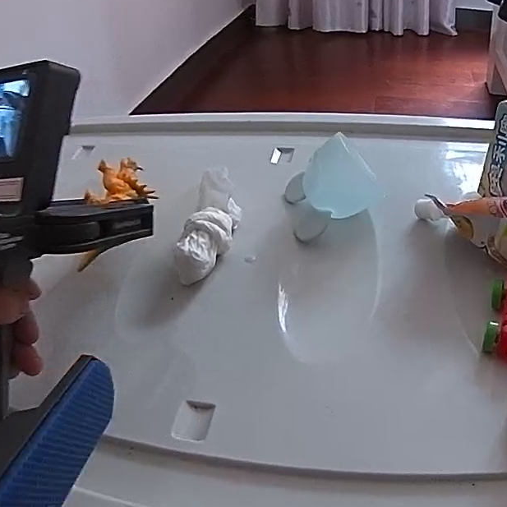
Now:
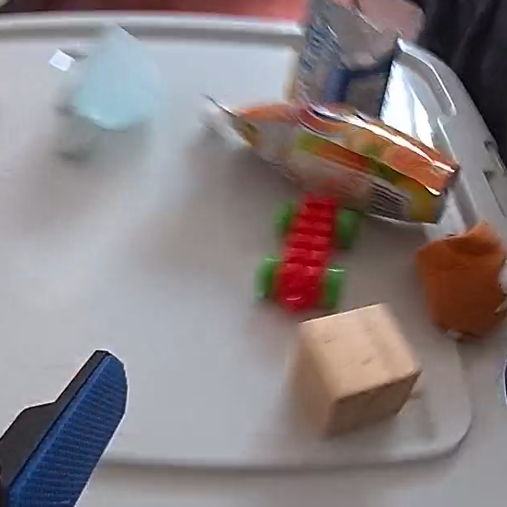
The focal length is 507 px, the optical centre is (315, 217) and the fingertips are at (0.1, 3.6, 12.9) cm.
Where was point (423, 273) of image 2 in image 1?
out of view
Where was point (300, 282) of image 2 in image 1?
out of view
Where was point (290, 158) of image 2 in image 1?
[498, 243]
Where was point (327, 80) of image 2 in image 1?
out of view
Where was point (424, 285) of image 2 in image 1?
out of view
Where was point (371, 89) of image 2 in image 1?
out of view
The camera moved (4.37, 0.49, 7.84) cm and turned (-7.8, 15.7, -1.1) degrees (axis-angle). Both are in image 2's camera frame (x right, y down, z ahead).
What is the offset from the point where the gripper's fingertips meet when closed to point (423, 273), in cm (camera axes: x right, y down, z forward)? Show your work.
In image 1: out of view, so can't triangulate
Depth by eye ≈ 23.8 cm
Right of the camera = (x − centre x) × depth ÷ focal length = (423 − 315) × 23.8 ÷ 507 = 5.1 cm
Down from the camera = (y − centre y) × depth ÷ focal length = (273 − 217) × 23.8 ÷ 507 = 2.6 cm
Offset = (right, down, depth) − fingertips = (5.1, 2.6, 23.8) − (0.1, 3.6, 12.9) = (5.0, -1.0, 10.9) cm
Between the fingers? no
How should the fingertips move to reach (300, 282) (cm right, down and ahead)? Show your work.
In image 1: out of view, so can't triangulate
Depth by eye ≈ 22.6 cm
Right of the camera = (x − centre x) × depth ÷ focal length = (300 − 315) × 22.6 ÷ 507 = -0.7 cm
Down from the camera = (y − centre y) × depth ÷ focal length = (282 − 217) × 22.6 ÷ 507 = 2.9 cm
Offset = (right, down, depth) − fingertips = (-0.7, 2.9, 22.6) − (0.1, 3.6, 12.9) = (-0.8, -0.7, 9.7) cm
Between the fingers? no
